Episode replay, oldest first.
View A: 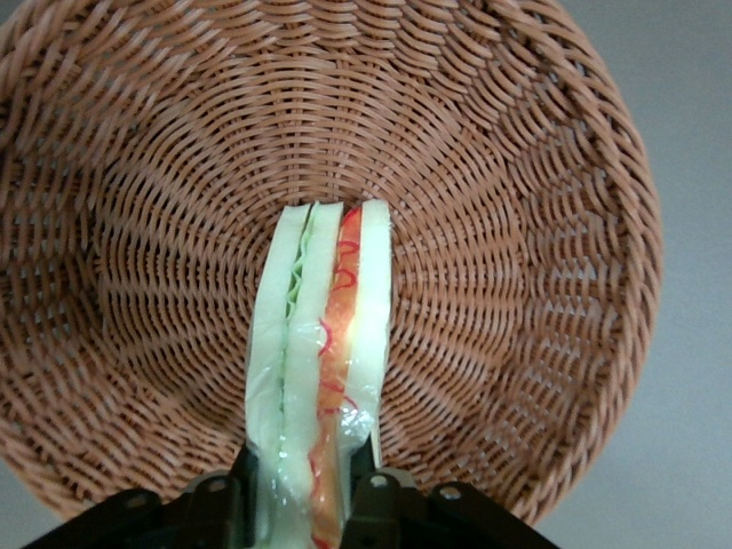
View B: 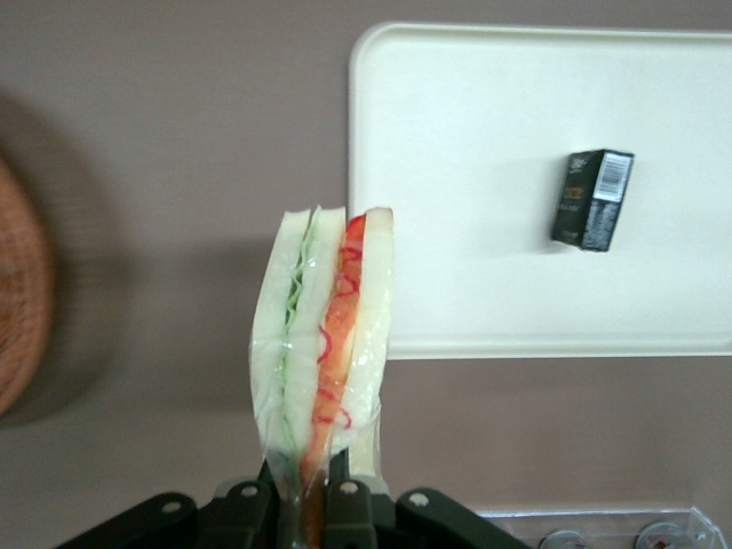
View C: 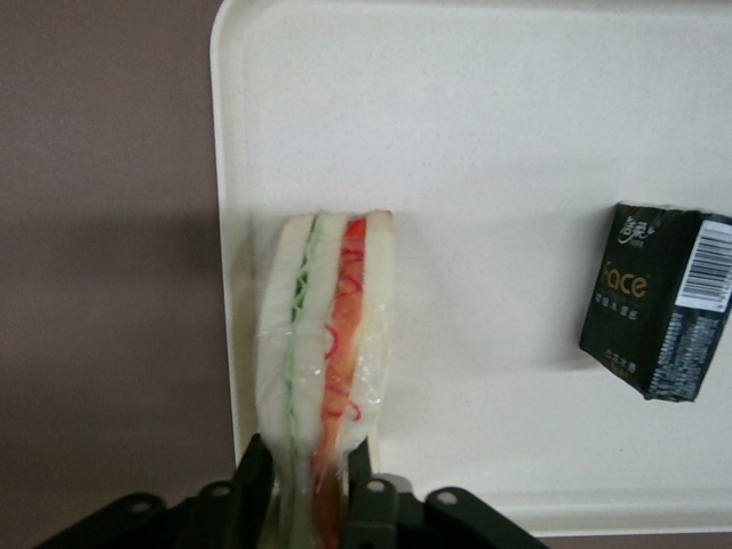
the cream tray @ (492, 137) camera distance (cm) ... 19.9
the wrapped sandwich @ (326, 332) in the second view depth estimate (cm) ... 14.7
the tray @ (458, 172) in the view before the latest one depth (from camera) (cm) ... 36.5
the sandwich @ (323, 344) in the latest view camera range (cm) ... 14.7
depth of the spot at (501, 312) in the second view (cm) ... 39.3
